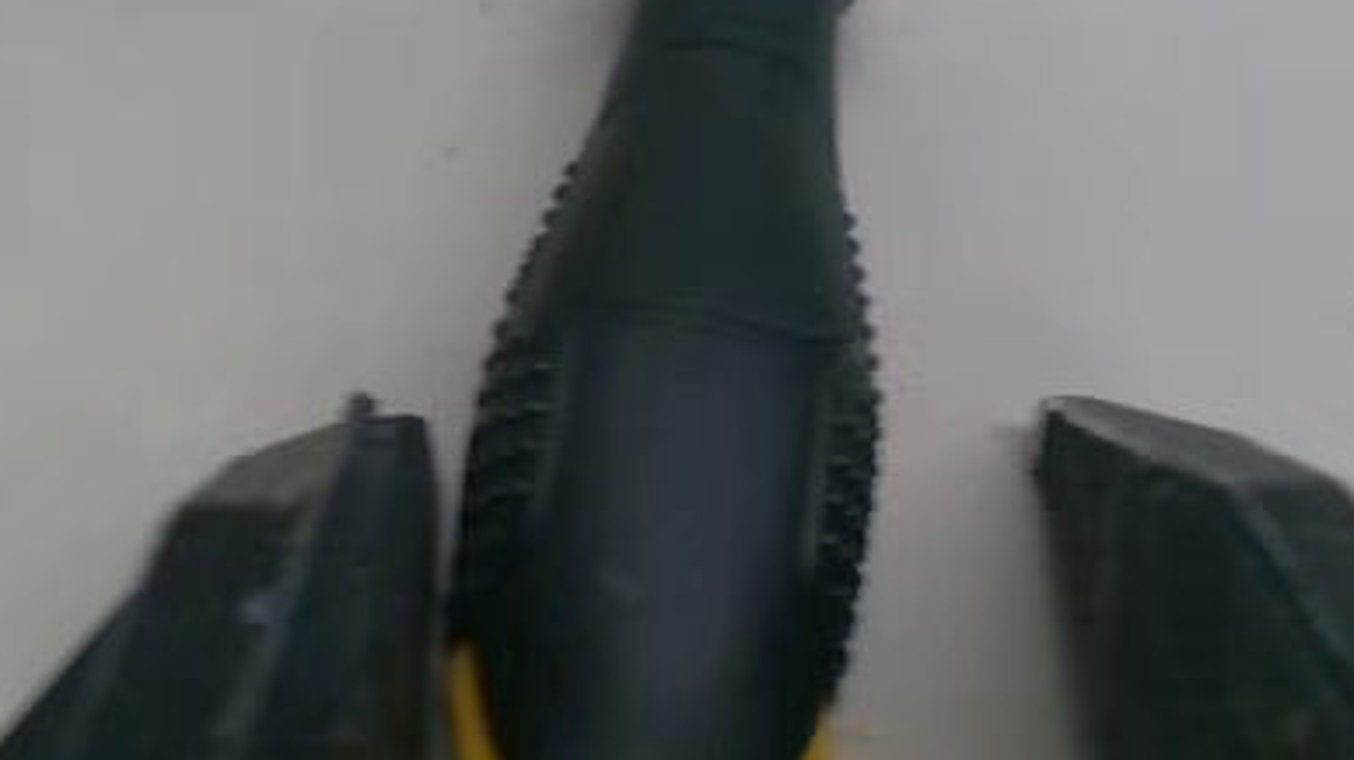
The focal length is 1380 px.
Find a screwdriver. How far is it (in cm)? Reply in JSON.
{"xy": [673, 457], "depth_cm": 8.0}
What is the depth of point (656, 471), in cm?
8.0
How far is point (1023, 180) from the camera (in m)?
0.109
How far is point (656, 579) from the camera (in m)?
0.079
